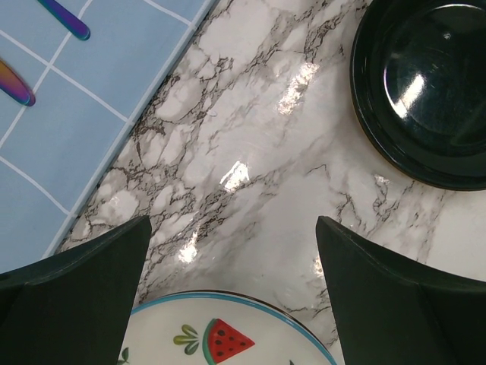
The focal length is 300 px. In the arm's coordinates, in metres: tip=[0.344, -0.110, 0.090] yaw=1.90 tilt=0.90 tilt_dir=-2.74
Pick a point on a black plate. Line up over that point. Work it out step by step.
Black plate: at (419, 56)
Spot straight below the gripper: (245, 213)
Offset right in the picture ~ 0.121 m
Offset up in the picture ~ 0.108 m
Picture right, in the arm's axes = (cos(yaw), sin(yaw)) = (cos(1.90), sin(1.90)) = (-0.323, 0.946)
Picture up, in the arm's axes = (-sin(yaw), cos(yaw)) = (-0.946, -0.323)
Move = offset right * picture right + offset up * picture up = 0.121 * (-0.323, 0.946) + 0.108 * (-0.946, -0.323) = (-0.141, 0.080) m
New position = tip + move = (0.344, -0.110) + (-0.141, 0.080) = (0.203, -0.030) m
Length of the move = sqrt((-0.141)**2 + 0.080**2) = 0.162 m
Lined up already (within 0.02 m)? 0.162 >= 0.02, so no
